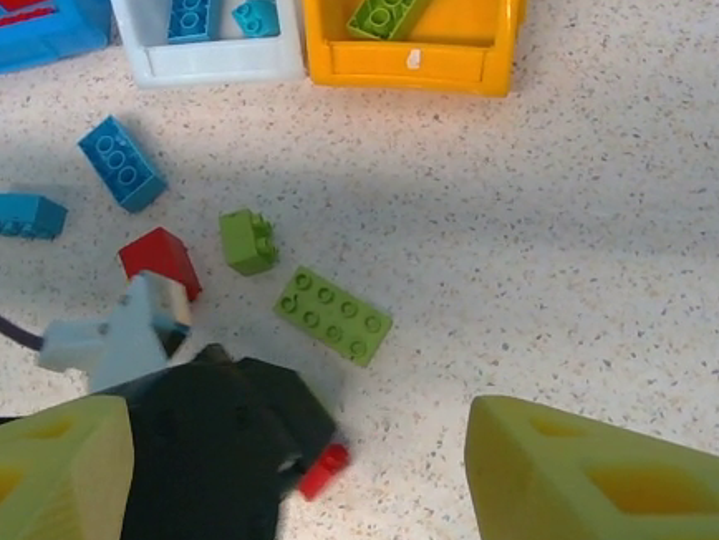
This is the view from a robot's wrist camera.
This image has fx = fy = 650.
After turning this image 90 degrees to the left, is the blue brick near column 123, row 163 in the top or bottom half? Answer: bottom
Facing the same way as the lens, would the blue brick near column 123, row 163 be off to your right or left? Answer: left
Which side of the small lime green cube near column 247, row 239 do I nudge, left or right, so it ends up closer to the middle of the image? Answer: left
